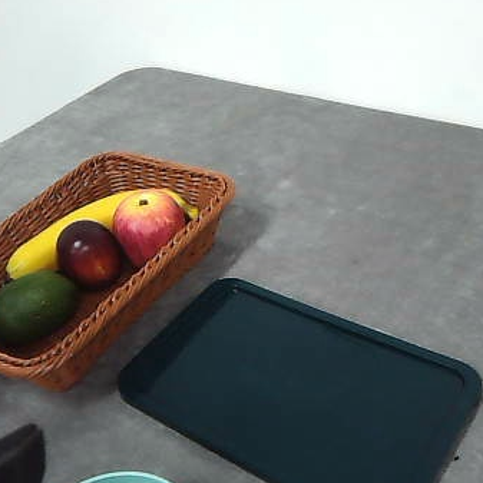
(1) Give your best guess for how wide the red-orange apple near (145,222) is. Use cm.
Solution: roughly 6.7 centimetres
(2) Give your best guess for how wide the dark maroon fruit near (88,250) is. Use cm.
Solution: roughly 6.4 centimetres
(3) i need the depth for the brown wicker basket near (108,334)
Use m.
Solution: roughly 0.561 metres
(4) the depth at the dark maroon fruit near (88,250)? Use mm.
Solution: roughly 594 millimetres
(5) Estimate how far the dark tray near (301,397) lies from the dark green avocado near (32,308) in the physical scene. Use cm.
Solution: roughly 24.9 centimetres
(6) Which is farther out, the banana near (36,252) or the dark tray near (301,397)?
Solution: the banana
